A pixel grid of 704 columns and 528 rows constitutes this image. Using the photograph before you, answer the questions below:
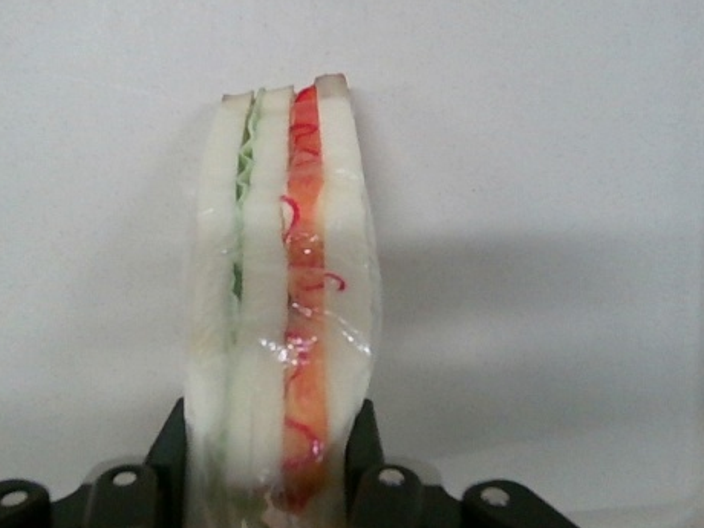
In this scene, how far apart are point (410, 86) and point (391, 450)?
14.8 centimetres

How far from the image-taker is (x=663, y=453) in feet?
0.87

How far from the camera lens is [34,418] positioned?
9.18 inches

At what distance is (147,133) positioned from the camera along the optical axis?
0.22m

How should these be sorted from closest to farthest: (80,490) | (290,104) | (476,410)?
(80,490)
(290,104)
(476,410)

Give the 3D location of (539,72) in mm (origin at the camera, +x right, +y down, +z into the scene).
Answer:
(73, -75, 231)

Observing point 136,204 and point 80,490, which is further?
point 136,204

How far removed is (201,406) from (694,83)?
224 mm

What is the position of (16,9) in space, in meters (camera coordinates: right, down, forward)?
(-0.123, -0.093, 0.206)

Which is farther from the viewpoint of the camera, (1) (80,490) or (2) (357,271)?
(2) (357,271)

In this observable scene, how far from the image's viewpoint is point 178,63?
0.708ft

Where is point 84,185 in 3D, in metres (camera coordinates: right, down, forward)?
(-0.102, -0.030, 0.220)

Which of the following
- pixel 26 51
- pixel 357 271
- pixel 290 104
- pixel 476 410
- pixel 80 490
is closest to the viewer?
pixel 80 490

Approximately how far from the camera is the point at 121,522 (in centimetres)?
10.2

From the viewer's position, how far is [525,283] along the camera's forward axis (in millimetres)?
245

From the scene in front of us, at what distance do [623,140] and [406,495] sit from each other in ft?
0.61

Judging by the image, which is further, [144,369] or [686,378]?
[686,378]

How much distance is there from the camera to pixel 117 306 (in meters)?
0.23

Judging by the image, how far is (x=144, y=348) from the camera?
233 millimetres

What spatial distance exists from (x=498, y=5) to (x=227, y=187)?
0.13 meters

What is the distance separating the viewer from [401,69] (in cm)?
22.5

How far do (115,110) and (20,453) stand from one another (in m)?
0.14

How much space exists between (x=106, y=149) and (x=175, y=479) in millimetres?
140
